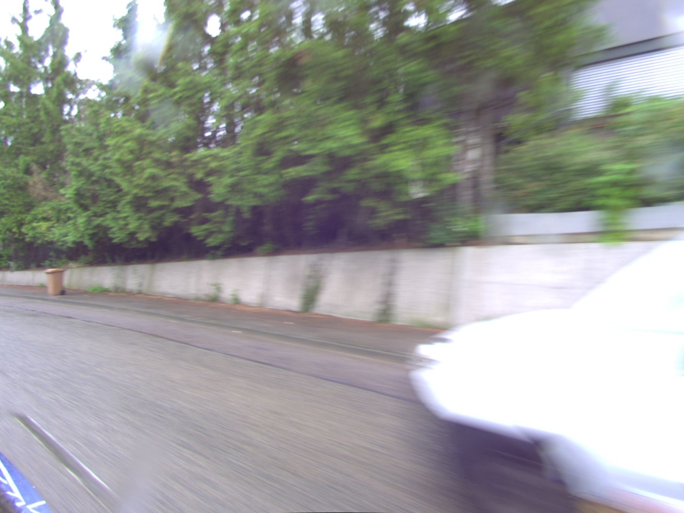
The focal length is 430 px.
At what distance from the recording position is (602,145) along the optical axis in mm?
6754

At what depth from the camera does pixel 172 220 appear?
38.3 feet

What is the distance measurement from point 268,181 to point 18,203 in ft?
52.1

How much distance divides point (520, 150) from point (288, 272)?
5.75 metres

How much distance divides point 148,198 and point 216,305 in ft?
10.6

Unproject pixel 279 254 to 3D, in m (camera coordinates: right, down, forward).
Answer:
(-1.60, -0.06, 10.95)

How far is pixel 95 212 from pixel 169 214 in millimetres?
4210

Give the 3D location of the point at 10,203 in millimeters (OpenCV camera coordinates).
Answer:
(-13696, -2131, 17535)

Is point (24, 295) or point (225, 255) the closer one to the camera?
point (225, 255)

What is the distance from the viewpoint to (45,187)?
16919 mm

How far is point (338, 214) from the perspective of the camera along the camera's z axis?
32.0ft

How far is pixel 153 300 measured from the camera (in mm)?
13239

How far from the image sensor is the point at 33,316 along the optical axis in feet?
37.2

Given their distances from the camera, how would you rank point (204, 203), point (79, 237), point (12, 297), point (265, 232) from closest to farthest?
point (265, 232) < point (204, 203) < point (79, 237) < point (12, 297)

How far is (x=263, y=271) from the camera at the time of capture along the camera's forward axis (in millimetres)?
11098

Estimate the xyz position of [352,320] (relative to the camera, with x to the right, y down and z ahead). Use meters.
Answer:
(0.21, 1.30, 8.85)

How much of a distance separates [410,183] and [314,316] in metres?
4.00

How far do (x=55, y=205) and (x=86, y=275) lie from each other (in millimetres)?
2861

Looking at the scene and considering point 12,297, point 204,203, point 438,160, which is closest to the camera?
point 438,160

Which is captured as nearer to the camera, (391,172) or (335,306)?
(391,172)

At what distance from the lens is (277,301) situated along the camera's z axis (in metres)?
10.6

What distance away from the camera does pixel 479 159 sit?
337 inches

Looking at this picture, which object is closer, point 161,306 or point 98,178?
point 161,306
